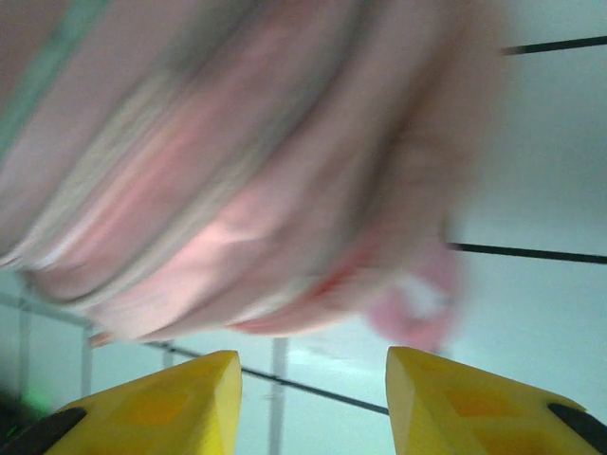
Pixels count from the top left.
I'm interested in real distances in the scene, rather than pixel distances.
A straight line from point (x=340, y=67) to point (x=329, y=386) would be 18.4 centimeters long.
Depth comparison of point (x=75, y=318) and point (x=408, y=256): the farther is point (x=75, y=318).
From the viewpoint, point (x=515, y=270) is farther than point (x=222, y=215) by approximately 2.7 centimeters.
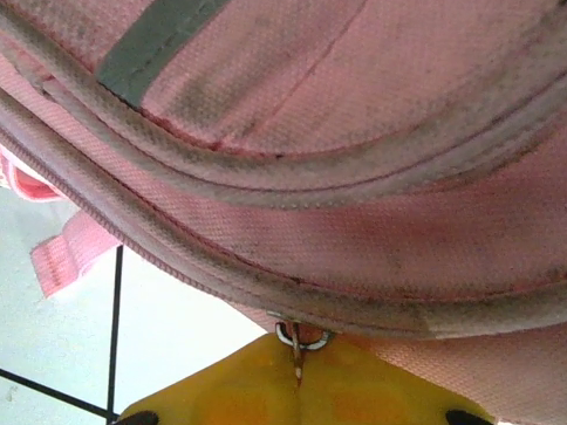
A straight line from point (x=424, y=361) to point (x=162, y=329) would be 13.6 centimeters long.
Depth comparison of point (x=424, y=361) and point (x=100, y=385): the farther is point (x=100, y=385).
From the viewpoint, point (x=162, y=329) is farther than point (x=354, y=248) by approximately 11.2 centimeters.
